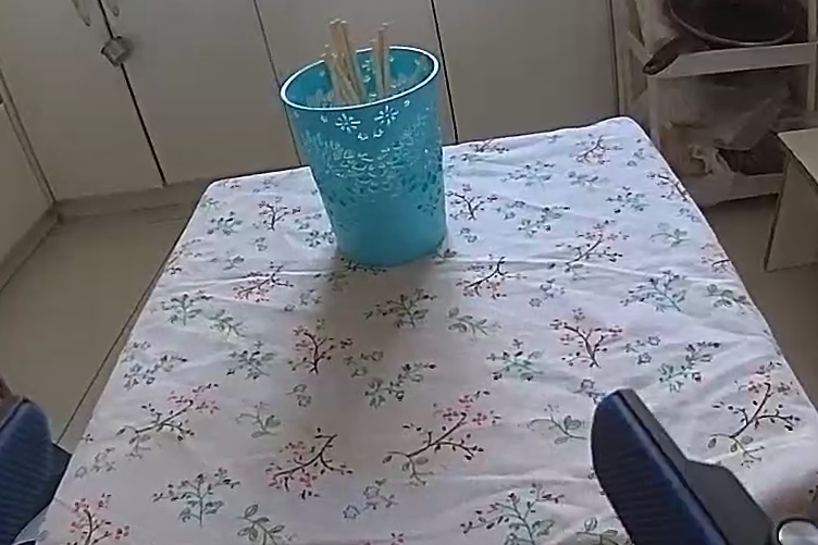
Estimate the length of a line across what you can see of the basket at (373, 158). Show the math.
Real size ≈ 10.6 cm
Edge pixels: (311, 172), (440, 147)
Size in pixels = √((440 - 311)² + (172 - 147)²) = 131 px
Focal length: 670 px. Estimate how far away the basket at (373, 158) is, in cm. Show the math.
Depth = focal length · real size / size in pixels = 670 · 10.6 / 131 = 54.2 cm
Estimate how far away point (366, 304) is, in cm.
53.7
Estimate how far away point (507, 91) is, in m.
1.361
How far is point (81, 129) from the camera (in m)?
1.613
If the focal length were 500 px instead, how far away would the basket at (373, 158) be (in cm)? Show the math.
Depth = focal length · real size / size in pixels = 500 · 10.6 / 131 = 40.5 cm
